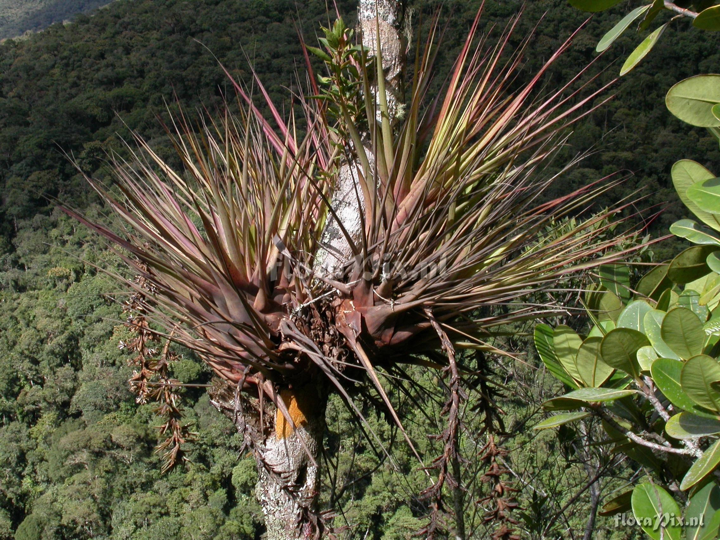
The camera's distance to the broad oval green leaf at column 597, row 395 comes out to 103 cm.
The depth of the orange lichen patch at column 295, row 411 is 127 cm.
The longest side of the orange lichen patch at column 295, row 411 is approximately 9 cm.
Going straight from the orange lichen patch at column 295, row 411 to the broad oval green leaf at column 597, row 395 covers 48 cm.
